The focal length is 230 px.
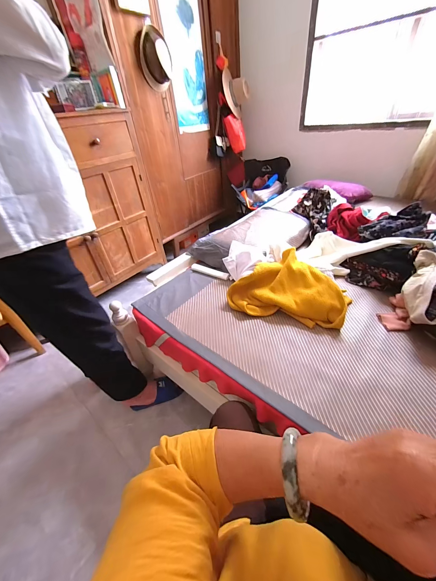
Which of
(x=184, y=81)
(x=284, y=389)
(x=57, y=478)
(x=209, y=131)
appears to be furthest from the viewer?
(x=209, y=131)

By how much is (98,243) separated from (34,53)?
3.591 feet

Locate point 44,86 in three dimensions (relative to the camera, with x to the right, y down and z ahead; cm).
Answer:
(-38.3, -45.1, 51.6)

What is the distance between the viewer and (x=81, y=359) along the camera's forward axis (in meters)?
0.859

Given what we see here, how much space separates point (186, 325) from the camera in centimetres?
86.9

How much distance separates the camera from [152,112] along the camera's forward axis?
1.408m

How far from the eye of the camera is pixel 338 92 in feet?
5.084

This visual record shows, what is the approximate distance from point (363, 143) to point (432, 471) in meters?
2.006

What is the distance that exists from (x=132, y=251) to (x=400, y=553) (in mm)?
1762

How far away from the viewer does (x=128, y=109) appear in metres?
1.302

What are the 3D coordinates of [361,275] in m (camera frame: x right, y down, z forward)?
(0.583, -0.060, 0.948)

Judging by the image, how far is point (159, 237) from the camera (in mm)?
1822

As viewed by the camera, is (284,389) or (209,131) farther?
(209,131)

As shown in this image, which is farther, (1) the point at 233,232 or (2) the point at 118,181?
(2) the point at 118,181

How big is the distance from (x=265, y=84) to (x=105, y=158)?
1289 mm

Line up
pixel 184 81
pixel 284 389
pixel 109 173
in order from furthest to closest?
pixel 184 81 → pixel 109 173 → pixel 284 389

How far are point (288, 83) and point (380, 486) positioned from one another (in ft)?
7.147

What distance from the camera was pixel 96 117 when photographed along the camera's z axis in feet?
3.821

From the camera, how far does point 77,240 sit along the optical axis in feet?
4.412

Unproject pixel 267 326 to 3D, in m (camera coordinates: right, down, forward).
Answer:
(0.176, 0.129, 0.835)

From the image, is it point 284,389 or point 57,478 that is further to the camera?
point 57,478

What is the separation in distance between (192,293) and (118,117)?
1.059 meters

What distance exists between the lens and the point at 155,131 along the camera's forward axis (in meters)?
1.479
